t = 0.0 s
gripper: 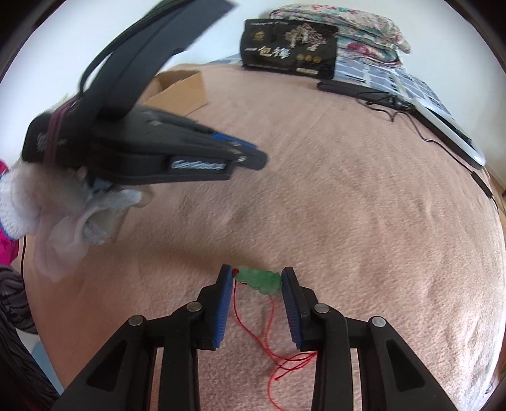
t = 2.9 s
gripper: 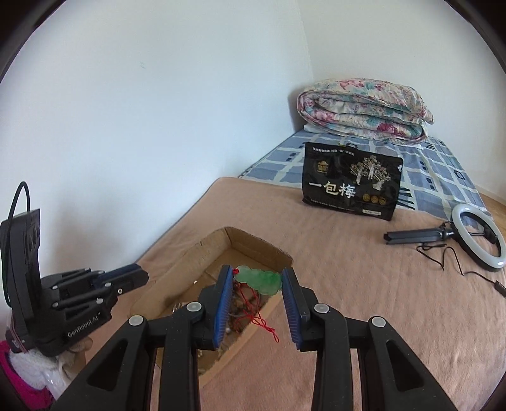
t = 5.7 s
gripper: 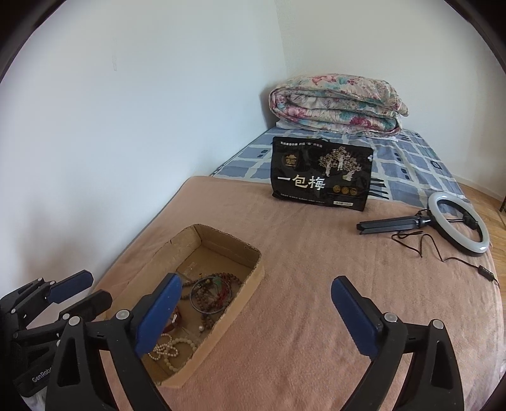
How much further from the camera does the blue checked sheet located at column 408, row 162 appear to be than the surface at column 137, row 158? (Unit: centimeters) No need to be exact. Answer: My estimate is 17 centimetres.
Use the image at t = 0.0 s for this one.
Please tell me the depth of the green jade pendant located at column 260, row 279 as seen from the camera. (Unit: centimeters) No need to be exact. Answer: Somewhere near 12 centimetres.
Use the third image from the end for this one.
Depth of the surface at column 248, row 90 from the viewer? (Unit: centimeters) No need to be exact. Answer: Around 31 centimetres.
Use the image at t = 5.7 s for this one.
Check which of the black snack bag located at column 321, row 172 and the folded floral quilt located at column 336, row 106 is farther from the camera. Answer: The folded floral quilt sits farther back.
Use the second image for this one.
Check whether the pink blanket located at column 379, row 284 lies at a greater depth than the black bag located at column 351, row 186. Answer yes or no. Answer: No.
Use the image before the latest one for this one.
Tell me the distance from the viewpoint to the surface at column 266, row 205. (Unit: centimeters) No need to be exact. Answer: That's 50 centimetres.
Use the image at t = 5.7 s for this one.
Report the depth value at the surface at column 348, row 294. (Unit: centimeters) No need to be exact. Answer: The surface at column 348, row 294 sits about 9 centimetres away.
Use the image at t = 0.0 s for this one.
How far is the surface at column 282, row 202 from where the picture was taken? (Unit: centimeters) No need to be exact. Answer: Maybe 16 centimetres.
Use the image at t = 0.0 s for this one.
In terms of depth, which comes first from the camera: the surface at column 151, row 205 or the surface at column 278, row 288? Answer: The surface at column 278, row 288, it seems.
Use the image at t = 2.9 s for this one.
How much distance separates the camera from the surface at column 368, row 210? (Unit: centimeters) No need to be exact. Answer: That's 39 centimetres.
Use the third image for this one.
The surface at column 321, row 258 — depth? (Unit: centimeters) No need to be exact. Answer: The surface at column 321, row 258 sits about 34 centimetres away.
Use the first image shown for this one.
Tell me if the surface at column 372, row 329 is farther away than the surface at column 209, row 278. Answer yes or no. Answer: No.
